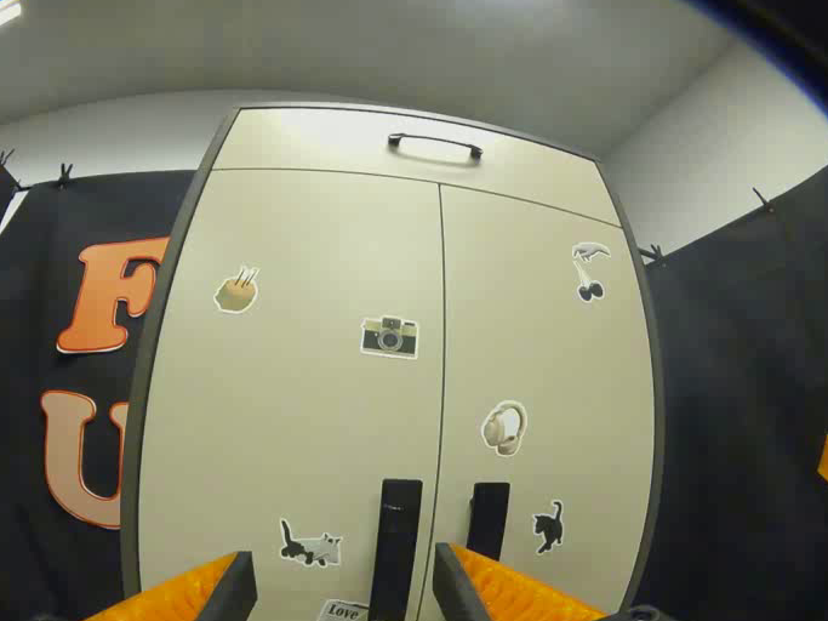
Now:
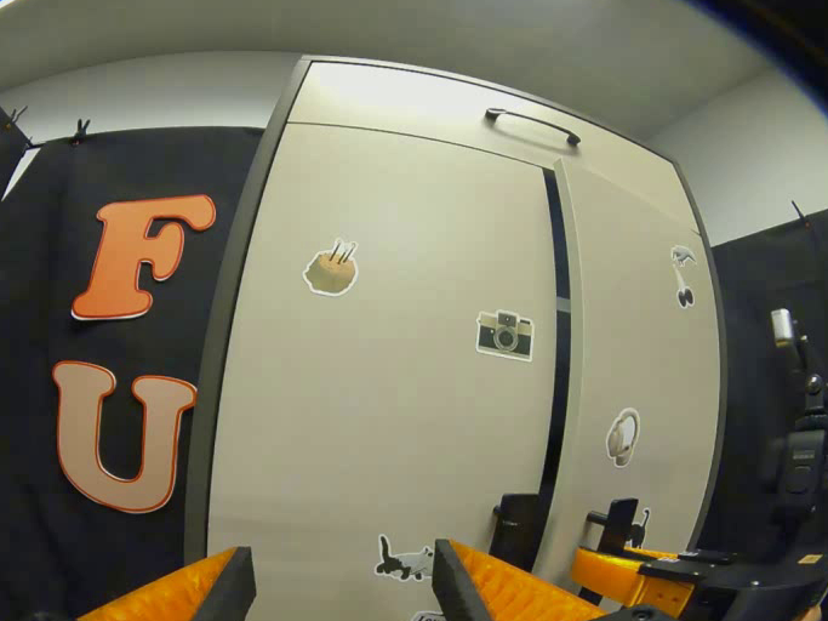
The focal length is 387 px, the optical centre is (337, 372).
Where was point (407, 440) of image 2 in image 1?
[299, 434]
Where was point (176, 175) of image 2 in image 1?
[149, 217]
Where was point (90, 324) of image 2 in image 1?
[73, 357]
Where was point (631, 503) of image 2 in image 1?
[500, 487]
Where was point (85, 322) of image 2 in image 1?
[69, 354]
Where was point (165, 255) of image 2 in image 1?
[138, 293]
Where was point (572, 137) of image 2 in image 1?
[475, 151]
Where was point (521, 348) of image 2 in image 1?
[406, 348]
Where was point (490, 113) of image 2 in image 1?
[392, 139]
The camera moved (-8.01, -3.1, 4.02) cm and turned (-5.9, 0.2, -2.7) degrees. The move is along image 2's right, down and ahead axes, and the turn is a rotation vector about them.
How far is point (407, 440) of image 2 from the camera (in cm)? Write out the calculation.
Same point in image 1: (299, 434)
Lens distortion: too large to triangulate
Depth by eye ≈ 25.7 cm
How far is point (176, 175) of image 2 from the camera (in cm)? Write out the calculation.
Same point in image 1: (149, 217)
Lens distortion: too large to triangulate
Depth by eye ≈ 68.3 cm
